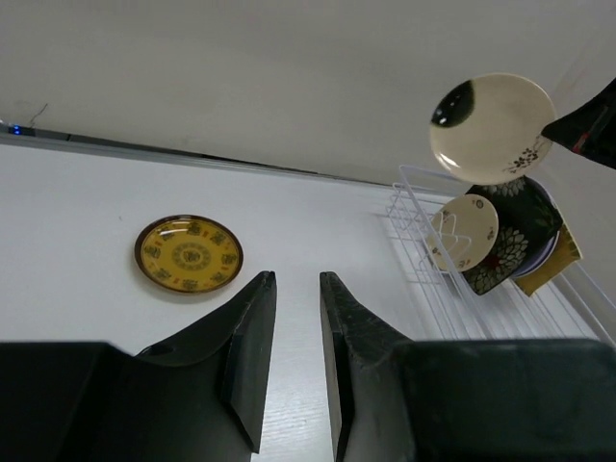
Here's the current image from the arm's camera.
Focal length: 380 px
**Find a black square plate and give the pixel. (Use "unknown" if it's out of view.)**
<514, 232>

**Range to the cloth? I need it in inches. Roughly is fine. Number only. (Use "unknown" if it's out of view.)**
unknown

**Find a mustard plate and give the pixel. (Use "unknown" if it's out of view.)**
<561, 256>

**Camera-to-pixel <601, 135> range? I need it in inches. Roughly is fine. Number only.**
14

